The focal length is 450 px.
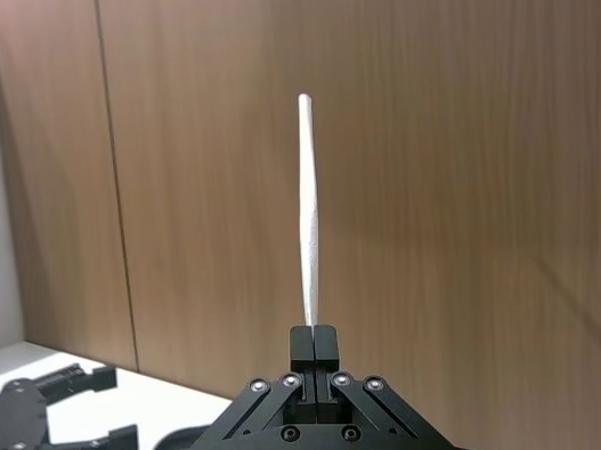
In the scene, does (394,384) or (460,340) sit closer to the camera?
(460,340)

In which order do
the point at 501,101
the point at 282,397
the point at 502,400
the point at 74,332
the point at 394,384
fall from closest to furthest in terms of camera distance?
the point at 282,397, the point at 501,101, the point at 502,400, the point at 394,384, the point at 74,332

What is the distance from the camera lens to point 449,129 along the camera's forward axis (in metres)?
0.37

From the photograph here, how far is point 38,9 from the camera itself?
25.07 inches

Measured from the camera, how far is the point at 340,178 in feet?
1.42

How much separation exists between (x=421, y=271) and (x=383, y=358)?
0.10 m

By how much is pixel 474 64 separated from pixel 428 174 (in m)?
0.09

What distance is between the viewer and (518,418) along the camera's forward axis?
0.38 meters

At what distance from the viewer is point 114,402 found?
53.8 centimetres

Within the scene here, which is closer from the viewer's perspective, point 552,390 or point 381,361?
point 552,390

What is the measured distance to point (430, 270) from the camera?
400mm

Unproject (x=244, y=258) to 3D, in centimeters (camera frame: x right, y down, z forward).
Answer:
(-6.4, 3.8, 51.1)

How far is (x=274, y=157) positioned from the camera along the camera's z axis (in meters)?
0.47

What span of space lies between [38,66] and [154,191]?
299 millimetres

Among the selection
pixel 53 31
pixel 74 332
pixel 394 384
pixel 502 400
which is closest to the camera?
pixel 502 400

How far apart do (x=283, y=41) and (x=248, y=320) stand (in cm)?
30.7

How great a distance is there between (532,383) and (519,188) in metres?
0.16

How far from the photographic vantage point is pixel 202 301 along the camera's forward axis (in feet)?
1.84

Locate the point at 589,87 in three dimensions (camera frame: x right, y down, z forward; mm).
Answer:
(199, -95, 317)

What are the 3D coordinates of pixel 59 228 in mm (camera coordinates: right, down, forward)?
(-391, 5, 711)

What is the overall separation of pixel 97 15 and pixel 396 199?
45.8cm

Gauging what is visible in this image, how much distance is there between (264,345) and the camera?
0.52m

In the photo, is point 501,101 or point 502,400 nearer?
point 501,101
